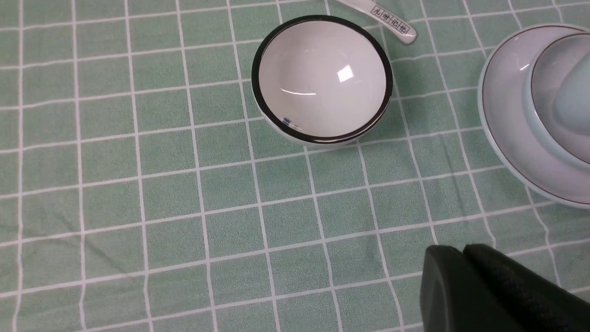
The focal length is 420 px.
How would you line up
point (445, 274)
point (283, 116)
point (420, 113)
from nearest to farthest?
point (445, 274) → point (283, 116) → point (420, 113)

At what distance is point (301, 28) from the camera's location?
1.127 feet

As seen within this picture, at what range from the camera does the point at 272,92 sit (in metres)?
0.333

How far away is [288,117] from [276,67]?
0.045 metres

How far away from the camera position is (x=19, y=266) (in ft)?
1.058

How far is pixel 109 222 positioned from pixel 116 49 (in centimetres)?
15.8

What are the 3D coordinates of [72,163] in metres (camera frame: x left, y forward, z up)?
(0.186, 0.348, 0.007)

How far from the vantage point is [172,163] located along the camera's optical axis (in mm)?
355

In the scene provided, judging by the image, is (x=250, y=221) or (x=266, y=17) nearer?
(x=250, y=221)

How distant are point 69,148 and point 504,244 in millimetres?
376

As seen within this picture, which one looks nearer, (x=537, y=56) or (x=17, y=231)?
(x=17, y=231)

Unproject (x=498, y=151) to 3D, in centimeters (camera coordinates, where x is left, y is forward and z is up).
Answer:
(-17.4, 36.0, 1.7)

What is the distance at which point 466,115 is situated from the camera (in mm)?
388

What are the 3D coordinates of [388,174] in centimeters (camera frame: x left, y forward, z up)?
(-8.1, 36.7, -0.3)

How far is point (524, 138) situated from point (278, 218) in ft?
0.745

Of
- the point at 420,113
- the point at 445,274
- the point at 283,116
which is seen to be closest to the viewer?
the point at 445,274

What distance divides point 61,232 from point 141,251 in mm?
65

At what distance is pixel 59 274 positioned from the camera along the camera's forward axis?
1.061 ft

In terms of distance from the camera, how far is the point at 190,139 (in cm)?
36.2

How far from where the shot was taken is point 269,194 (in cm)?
35.4

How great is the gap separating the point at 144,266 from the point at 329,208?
15.6 centimetres

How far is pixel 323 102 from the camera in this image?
0.356 metres
